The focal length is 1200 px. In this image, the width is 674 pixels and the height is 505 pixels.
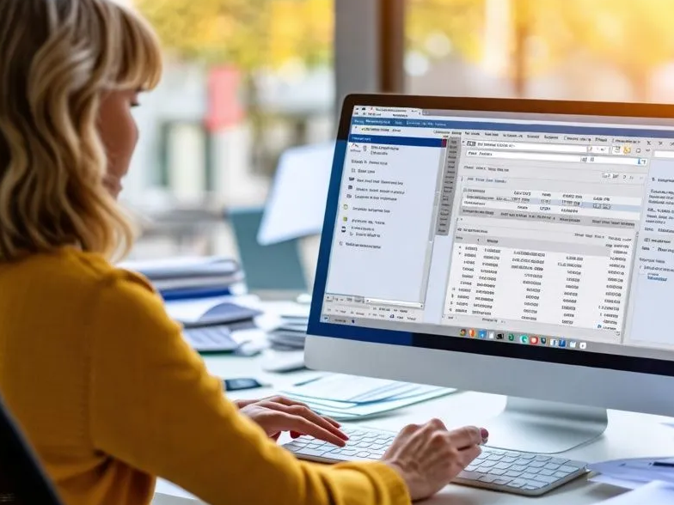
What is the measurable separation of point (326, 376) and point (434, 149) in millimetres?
473

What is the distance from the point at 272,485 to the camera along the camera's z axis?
3.55ft

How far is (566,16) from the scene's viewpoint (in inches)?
253

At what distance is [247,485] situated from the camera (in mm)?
1074

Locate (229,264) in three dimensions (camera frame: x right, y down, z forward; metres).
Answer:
(-0.22, 0.02, 2.45)

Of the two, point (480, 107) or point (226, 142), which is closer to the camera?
point (480, 107)

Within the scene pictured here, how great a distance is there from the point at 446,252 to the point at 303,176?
1.32 metres

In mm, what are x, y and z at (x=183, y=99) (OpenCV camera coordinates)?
(-1208, -1208, 9444)

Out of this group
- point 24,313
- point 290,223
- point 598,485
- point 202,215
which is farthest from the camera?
point 202,215

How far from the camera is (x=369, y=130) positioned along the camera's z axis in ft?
5.19

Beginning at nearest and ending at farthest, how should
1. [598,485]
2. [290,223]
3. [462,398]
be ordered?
[598,485], [462,398], [290,223]

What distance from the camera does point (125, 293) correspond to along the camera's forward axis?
1073 millimetres

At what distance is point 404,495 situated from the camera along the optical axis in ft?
3.97

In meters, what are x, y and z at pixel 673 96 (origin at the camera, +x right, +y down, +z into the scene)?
(1.33, -0.62, 4.71)

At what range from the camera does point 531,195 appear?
148 centimetres

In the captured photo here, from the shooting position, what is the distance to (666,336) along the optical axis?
1.38 metres

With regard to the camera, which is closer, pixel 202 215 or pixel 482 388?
pixel 482 388

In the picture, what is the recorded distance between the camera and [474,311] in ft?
4.89

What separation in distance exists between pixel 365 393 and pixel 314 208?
3.48 ft

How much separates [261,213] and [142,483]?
1840 mm

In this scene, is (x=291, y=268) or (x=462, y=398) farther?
(x=291, y=268)

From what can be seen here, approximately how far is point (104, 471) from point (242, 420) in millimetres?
149

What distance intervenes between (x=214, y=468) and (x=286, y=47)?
25.9 ft
